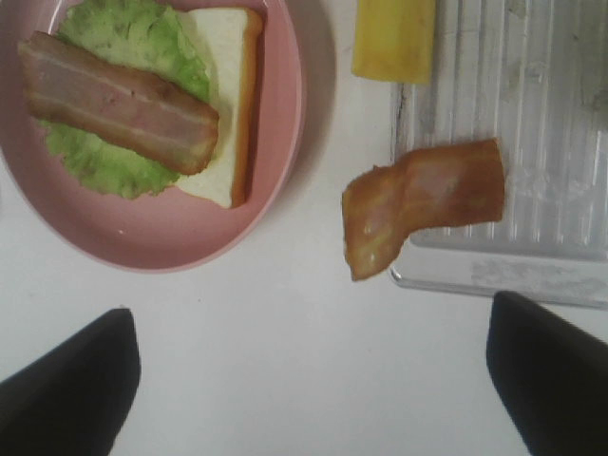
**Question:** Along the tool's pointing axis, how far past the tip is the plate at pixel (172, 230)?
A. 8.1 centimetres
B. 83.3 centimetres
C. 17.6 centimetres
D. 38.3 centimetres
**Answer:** C.

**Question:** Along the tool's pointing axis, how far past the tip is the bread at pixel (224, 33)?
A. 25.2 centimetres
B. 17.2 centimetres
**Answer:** B.

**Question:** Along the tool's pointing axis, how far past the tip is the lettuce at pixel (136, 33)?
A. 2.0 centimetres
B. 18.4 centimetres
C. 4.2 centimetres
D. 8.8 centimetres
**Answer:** B.

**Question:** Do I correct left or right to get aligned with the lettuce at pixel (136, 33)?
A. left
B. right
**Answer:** A.

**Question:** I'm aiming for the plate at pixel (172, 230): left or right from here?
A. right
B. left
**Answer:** B.

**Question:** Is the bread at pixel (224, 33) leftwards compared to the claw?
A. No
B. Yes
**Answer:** B.

